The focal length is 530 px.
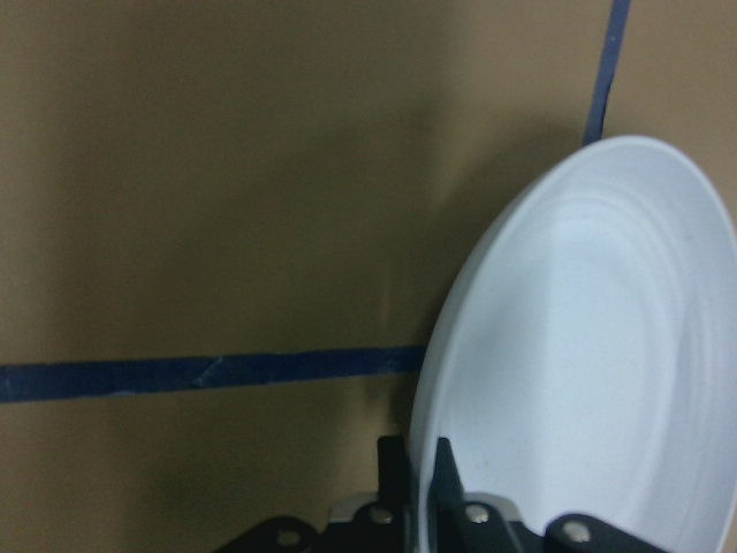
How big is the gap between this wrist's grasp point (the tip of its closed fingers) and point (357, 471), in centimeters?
3.7

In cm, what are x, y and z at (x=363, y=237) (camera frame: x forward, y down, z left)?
(16.9, -1.3, 0.3)

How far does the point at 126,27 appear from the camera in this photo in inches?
4.90

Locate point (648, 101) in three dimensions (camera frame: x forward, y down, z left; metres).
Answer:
(0.218, -0.072, -0.113)

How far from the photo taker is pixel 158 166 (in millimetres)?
135

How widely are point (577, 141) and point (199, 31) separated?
0.141m

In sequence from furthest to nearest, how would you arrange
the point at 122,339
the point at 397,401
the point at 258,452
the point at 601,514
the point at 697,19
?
the point at 601,514
the point at 697,19
the point at 397,401
the point at 258,452
the point at 122,339

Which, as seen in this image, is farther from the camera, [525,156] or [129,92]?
[525,156]

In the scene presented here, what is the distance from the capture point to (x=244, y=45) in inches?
5.44

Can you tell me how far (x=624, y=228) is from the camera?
221mm

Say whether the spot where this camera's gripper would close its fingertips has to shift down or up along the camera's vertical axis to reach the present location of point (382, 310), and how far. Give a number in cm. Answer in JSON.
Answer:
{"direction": "up", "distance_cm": 4.7}

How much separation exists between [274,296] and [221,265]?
19mm

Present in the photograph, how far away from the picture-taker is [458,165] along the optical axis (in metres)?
0.180

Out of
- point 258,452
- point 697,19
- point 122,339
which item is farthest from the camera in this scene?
point 697,19

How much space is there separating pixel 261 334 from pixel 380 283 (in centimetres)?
4.2

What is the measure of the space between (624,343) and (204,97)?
207 mm

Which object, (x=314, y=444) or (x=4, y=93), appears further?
(x=314, y=444)

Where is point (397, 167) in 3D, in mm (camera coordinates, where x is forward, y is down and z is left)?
(169, -35, -8)

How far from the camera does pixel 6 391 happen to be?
0.131 meters

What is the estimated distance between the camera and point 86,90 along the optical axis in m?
0.124

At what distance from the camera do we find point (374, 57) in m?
0.156

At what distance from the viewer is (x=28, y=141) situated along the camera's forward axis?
0.397 feet

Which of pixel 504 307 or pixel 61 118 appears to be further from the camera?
pixel 504 307

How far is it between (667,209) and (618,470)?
12.7 cm

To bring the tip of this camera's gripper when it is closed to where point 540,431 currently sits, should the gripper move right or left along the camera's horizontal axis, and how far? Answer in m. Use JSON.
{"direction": "right", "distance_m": 0.058}

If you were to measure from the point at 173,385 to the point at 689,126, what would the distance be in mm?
234

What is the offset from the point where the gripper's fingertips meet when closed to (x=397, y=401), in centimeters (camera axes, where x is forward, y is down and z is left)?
(3.1, -1.4, 0.3)
